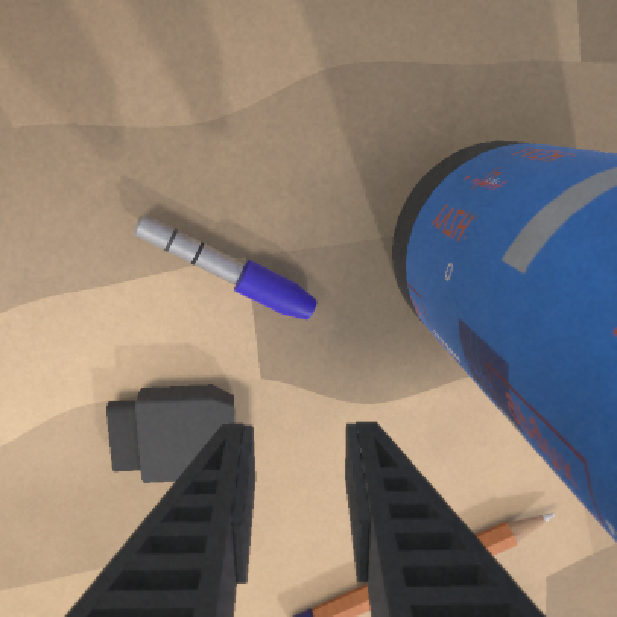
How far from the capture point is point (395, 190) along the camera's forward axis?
0.555 feet

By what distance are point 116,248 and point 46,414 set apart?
0.174 ft

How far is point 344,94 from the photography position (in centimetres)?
16.0

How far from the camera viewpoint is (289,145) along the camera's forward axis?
16.2 centimetres

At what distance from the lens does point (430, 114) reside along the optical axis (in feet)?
0.538

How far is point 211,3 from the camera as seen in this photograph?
0.150 meters

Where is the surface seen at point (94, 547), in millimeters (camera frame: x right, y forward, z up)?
(-66, 192, -74)

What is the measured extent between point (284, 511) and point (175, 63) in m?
0.134

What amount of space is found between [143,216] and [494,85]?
97mm

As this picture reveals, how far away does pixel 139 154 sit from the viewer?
6.24 inches

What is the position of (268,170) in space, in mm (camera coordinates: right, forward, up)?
(-11, 164, 36)

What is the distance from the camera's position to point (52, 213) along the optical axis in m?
0.160

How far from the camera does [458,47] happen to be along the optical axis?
0.160 m
